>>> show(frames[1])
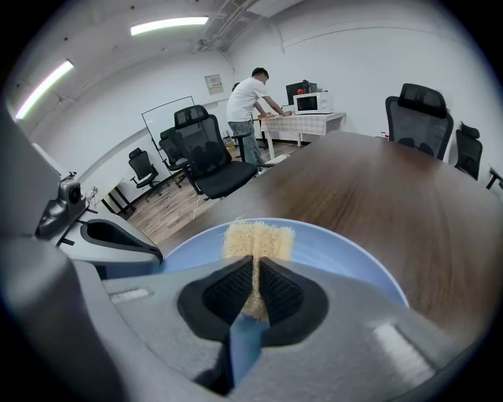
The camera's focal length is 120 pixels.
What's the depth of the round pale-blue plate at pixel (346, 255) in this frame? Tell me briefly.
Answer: Approximately 0.09 m.
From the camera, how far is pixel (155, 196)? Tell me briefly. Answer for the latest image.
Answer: 2.34 m.
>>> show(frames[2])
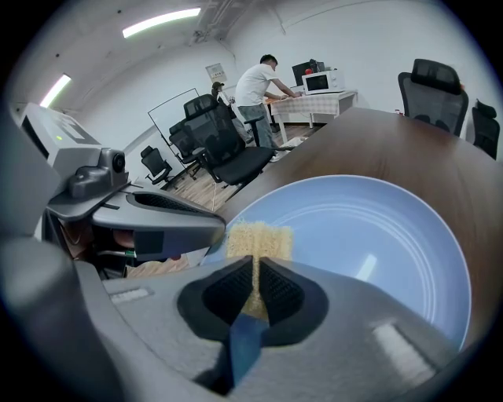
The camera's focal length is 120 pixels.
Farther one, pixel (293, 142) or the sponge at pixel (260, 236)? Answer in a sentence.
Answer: Pixel (293, 142), it's more distant.
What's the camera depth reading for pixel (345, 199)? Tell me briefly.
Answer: About 0.12 m.
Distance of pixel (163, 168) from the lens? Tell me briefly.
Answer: Around 2.50 m.
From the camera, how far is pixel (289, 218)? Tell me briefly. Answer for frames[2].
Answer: Roughly 0.14 m.
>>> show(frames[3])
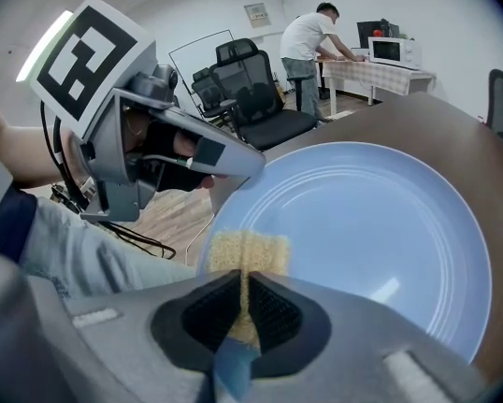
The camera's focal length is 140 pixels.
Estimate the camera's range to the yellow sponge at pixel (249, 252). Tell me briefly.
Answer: Around 0.12 m.
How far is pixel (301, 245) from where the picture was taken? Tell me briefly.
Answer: 0.13 m or so.
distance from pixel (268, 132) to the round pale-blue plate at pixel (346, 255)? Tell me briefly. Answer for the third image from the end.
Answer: Looks like 2.08 m.
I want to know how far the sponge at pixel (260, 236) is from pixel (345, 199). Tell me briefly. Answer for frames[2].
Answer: Somewhere around 0.11 m.
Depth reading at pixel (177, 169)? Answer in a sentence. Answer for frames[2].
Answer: It's roughly 2.82 m from the lens.
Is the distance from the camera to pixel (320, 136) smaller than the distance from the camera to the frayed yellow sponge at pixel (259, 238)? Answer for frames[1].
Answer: no
